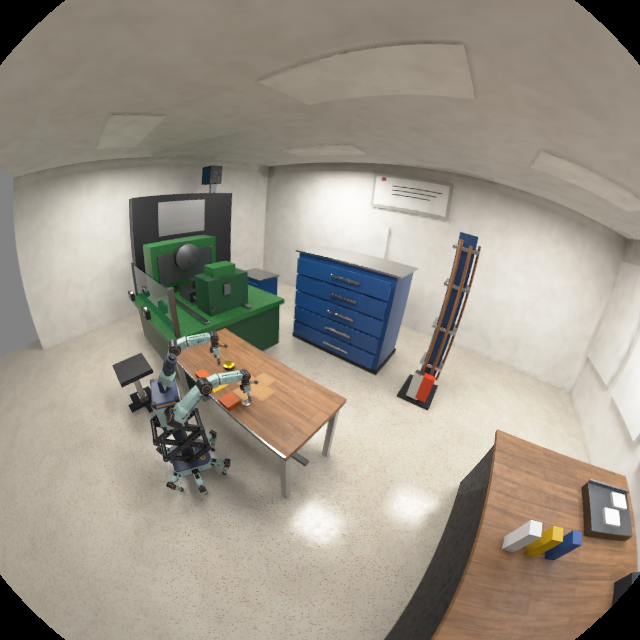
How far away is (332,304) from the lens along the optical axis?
3643 millimetres

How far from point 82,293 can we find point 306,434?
17.006 ft

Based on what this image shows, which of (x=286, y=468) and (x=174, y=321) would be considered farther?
(x=174, y=321)

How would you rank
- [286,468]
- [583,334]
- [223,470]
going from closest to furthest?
1. [286,468]
2. [223,470]
3. [583,334]

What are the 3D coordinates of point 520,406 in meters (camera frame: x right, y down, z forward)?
(3.371, 1.454, 3.002)

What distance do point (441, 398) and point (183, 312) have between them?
153.93 inches

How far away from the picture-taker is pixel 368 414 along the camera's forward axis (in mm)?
2921

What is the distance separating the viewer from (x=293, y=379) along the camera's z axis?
214.7 centimetres

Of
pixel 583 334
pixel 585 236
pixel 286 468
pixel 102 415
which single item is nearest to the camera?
pixel 286 468

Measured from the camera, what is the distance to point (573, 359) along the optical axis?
10.086 feet

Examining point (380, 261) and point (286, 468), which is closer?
point (286, 468)

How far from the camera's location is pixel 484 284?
13.169 ft

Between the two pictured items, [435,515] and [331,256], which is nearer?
[435,515]

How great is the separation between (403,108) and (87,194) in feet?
17.48

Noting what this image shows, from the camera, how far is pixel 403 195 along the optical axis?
433.7cm

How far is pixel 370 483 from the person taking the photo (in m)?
2.04

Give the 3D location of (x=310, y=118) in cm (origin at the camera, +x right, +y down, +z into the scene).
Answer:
(-11.5, -243.4, 228.3)

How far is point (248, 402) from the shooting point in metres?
1.80

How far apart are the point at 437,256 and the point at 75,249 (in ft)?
23.66

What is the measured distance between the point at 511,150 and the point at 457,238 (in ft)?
8.05

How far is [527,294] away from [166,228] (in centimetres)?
720.2

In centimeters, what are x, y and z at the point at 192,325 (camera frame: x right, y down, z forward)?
(-157.5, 6.8, 276.9)

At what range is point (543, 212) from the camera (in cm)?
284.2
